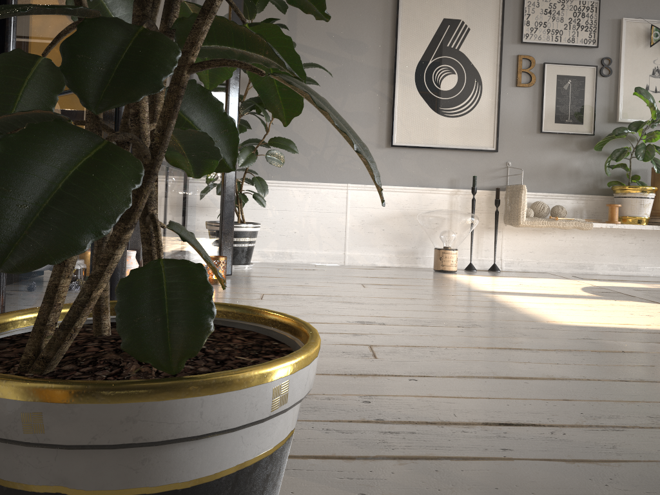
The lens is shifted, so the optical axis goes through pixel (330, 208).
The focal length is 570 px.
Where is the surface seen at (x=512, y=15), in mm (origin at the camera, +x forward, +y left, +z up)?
(4294, -1376, 1456)

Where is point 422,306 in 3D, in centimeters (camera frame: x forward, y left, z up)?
(253, -41, -43)

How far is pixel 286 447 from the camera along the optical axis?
1.77 ft

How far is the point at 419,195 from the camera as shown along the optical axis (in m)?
4.26

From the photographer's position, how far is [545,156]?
432 cm

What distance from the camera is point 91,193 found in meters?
0.37

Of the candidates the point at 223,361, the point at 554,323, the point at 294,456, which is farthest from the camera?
the point at 554,323

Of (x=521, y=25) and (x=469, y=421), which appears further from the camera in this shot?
(x=521, y=25)

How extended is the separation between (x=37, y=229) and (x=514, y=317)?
226 centimetres

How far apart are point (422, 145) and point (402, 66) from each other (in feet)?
2.00

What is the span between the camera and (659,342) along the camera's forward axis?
200 cm

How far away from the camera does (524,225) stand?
4.00 metres

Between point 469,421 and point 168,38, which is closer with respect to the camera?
point 168,38

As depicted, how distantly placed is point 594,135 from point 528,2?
1124mm

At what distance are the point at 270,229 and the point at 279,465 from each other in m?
3.68

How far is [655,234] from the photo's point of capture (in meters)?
4.38

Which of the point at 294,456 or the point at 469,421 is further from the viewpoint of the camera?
the point at 469,421

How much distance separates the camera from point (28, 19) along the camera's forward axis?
4.49 feet

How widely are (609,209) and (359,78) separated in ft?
6.71

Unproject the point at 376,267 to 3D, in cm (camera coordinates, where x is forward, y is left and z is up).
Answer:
(414, -33, -43)

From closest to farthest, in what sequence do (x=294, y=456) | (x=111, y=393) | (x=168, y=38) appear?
1. (x=111, y=393)
2. (x=168, y=38)
3. (x=294, y=456)

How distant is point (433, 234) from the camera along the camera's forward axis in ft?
12.9

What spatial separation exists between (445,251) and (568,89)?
1.60 metres
